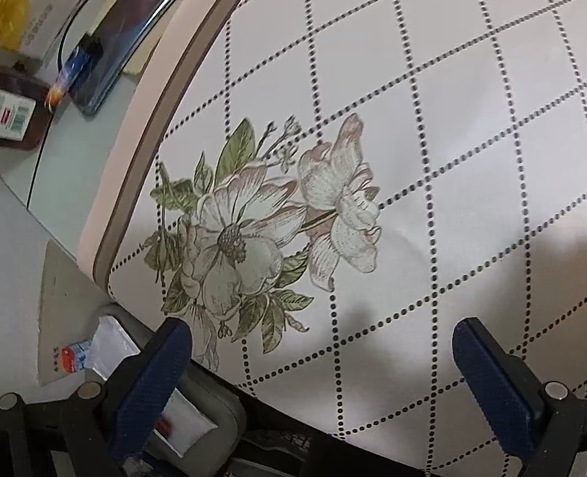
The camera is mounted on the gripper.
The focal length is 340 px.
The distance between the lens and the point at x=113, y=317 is 606 millimetres.
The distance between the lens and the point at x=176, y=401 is 545 millimetres.
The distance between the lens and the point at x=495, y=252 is 161 millimetres.
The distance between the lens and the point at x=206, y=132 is 205 millimetres.
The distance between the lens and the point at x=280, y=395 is 199 millimetres.
